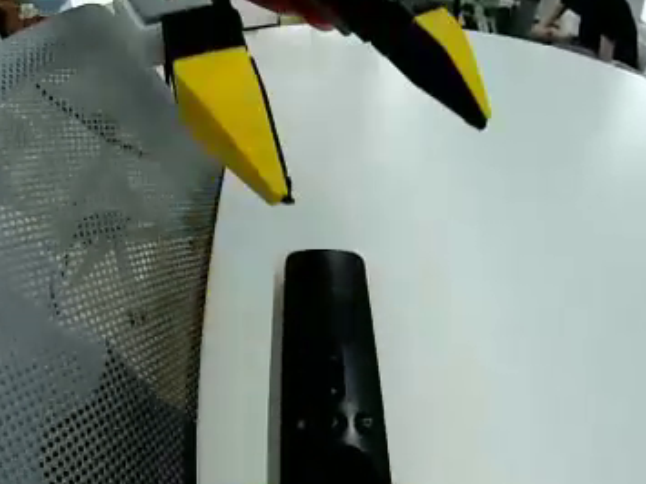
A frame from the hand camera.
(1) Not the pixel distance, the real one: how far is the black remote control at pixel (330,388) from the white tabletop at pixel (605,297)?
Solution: Approximately 16.4 cm.
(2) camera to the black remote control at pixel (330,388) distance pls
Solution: Approximately 12.9 cm.
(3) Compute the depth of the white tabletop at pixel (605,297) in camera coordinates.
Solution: Approximately 17.2 cm.
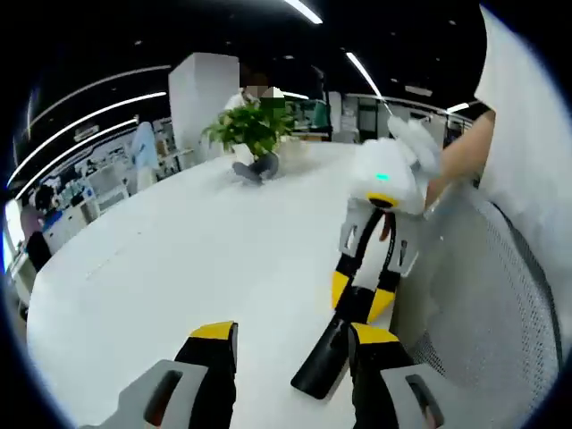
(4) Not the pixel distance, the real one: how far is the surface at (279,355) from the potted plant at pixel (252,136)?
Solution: Approximately 67.2 cm.
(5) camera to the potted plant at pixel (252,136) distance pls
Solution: Approximately 62.0 cm.
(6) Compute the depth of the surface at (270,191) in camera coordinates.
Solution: Approximately 56.7 cm.
